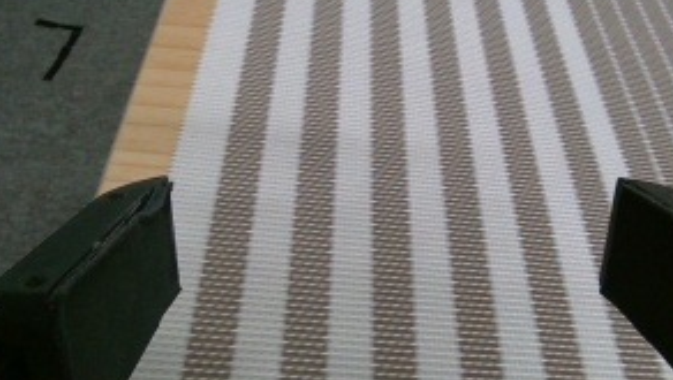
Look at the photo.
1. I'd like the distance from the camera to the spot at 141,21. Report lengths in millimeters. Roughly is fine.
1076 millimeters.
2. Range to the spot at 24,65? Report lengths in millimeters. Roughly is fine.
969 millimeters.
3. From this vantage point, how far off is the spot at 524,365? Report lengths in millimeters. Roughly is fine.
131 millimeters.
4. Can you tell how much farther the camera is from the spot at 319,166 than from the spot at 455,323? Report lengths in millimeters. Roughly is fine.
21 millimeters.
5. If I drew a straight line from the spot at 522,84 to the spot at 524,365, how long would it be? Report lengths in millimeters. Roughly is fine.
105 millimeters.
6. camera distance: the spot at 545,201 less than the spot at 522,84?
Yes.
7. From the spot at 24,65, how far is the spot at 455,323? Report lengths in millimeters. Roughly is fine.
1087 millimeters.
